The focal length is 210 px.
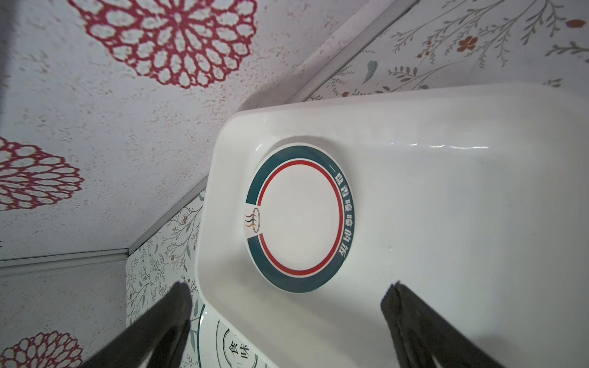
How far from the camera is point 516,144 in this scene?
0.169 meters

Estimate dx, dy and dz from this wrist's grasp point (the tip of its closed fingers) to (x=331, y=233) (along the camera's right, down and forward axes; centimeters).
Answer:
(4.8, 1.0, 15.7)

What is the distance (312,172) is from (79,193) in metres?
0.458

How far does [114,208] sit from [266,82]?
456mm

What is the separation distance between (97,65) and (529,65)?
0.426 meters

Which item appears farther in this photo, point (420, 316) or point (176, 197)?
point (176, 197)

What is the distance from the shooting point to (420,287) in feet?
0.647

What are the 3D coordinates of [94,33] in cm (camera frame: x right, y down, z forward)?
(-20.1, -14.0, 20.9)

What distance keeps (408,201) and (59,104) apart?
1.389ft

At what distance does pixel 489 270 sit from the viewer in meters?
0.171

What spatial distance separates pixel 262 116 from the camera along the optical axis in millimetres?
276

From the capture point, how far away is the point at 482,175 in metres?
0.181

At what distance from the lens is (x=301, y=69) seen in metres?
0.324

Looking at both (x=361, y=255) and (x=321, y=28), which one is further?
(x=321, y=28)

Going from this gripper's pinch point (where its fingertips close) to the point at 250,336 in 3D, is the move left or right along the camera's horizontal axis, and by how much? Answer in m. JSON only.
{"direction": "left", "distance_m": 0.047}

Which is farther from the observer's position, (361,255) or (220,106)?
(220,106)

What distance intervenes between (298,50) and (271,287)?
1.059 ft

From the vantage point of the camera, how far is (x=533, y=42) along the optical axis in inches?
6.85

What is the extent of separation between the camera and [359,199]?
0.240m

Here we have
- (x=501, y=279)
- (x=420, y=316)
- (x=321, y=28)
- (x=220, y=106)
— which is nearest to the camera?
(x=420, y=316)

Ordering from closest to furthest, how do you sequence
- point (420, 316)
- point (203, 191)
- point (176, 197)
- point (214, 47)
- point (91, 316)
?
point (420, 316) < point (214, 47) < point (203, 191) < point (176, 197) < point (91, 316)

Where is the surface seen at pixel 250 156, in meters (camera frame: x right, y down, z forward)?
(-0.068, -0.036, 0.334)

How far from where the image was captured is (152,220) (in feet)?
1.933

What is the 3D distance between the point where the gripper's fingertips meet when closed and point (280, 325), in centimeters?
19.0

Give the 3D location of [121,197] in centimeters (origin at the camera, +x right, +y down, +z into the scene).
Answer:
(-37.8, 3.5, 45.4)

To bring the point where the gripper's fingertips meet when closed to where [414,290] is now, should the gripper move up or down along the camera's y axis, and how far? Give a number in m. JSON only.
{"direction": "down", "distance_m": 0.049}

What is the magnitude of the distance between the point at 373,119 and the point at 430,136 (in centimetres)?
5.5
